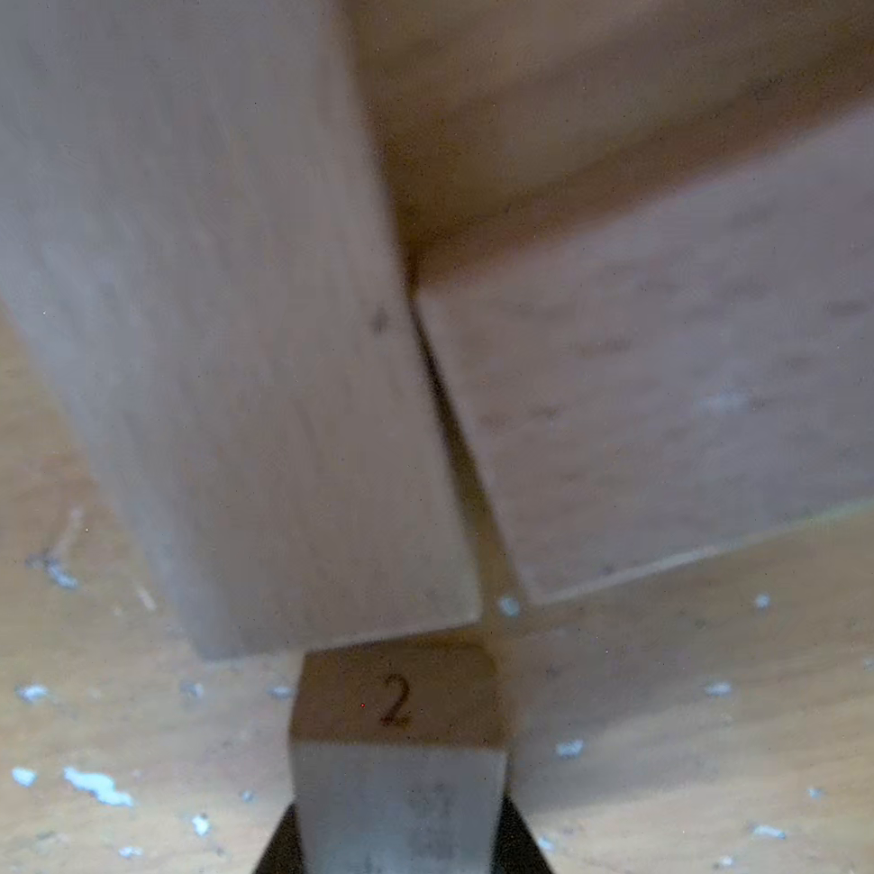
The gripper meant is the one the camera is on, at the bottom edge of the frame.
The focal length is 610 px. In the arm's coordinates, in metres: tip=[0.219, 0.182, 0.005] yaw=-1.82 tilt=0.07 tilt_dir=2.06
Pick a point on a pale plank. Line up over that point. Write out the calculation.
Pale plank: at (397, 702)
Where the gripper would land: (383, 835)
Offset right in the image ≈ 0.002 m
Offset up in the image ≈ 0.037 m
Image right, in the arm's axes = (cos(yaw), sin(yaw)) = (cos(-1.82), sin(-1.82)) = (-0.247, -0.969)
Image up, in the arm's axes = (-sin(yaw), cos(yaw)) = (0.969, -0.247)
Move = offset right * image right + offset up * image up = 0.002 * (-0.247, -0.969) + 0.037 * (0.969, -0.247) = (0.035, -0.011) m
Goal = tip + move = (0.219, 0.182) + (0.035, -0.011) = (0.254, 0.171) m
Distance to move = sqrt(0.035^2 + (-0.011)^2) = 0.037 m
Lined up already (within 0.02 m)? 0.037 >= 0.02, so no
